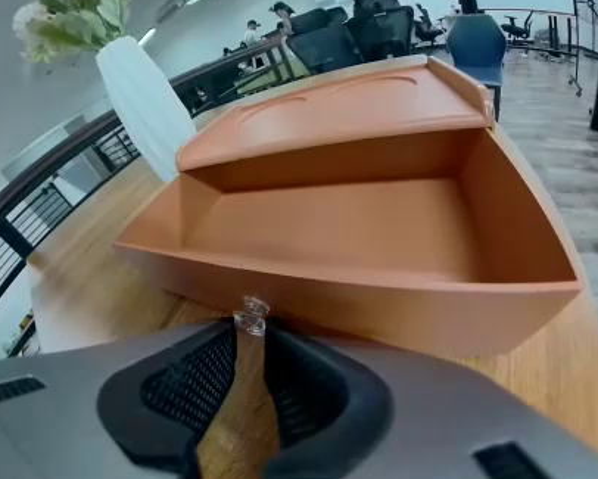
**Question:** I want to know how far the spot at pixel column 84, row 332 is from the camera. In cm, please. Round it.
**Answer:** Roughly 17 centimetres.

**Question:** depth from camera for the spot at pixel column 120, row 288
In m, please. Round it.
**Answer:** Roughly 0.20 metres.

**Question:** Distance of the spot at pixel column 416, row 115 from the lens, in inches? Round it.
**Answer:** Roughly 5 inches.

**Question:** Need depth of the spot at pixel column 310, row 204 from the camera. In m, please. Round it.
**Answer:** Roughly 0.19 metres.

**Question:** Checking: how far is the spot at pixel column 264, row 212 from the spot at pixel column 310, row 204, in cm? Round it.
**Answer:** Roughly 4 centimetres.

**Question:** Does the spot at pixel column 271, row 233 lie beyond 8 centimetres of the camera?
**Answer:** Yes.

